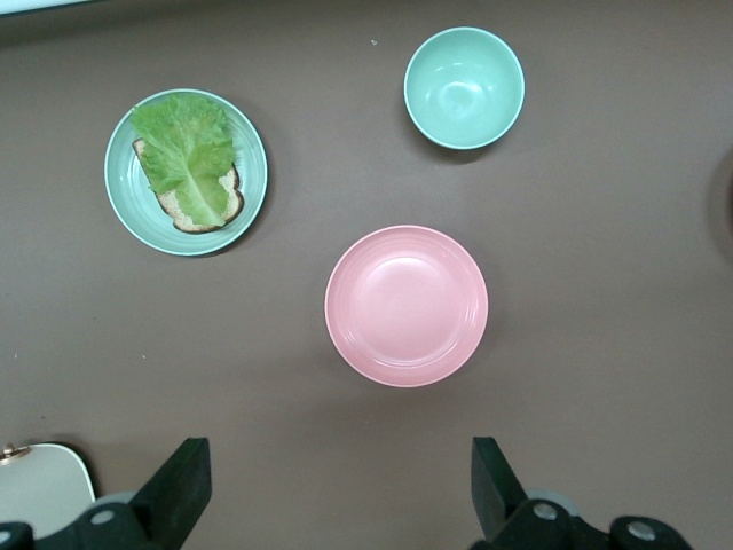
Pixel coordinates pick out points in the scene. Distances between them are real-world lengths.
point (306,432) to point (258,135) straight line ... 38 cm.
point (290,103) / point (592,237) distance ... 41 cm.
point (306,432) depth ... 58 cm.
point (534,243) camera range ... 56 cm.
